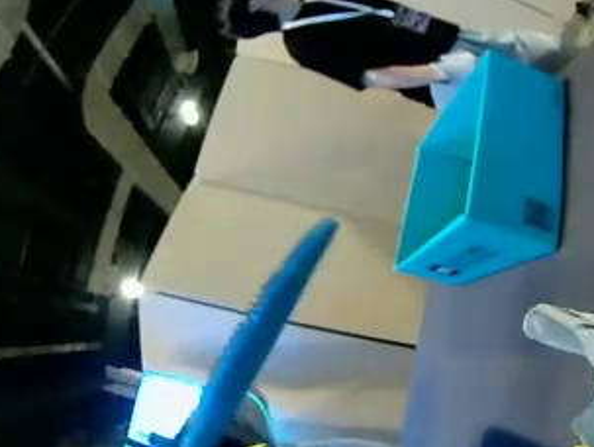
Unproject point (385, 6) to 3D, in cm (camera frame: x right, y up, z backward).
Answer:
(24.1, 75.4, -126.6)

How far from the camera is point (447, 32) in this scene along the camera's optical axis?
4.104 ft

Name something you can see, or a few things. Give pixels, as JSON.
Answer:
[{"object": "insole", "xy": [261, 328]}]

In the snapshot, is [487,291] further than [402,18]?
No

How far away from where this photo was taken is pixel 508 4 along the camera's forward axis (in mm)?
1906

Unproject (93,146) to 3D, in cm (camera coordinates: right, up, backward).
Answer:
(-239.8, 96.4, -432.1)

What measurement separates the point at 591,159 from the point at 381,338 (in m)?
1.56

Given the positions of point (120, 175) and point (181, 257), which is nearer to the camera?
point (181, 257)

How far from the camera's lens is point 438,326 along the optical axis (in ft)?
2.81

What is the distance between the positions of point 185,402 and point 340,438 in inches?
31.96

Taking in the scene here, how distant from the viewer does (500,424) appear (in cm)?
47.7

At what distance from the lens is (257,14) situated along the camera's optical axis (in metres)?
1.28

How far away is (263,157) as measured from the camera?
7.819ft

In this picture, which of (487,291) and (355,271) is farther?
(355,271)

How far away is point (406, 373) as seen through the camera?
187.4 cm

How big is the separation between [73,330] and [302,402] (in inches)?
154.03

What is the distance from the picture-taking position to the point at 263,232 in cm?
219.3

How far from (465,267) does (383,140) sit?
1.78 meters
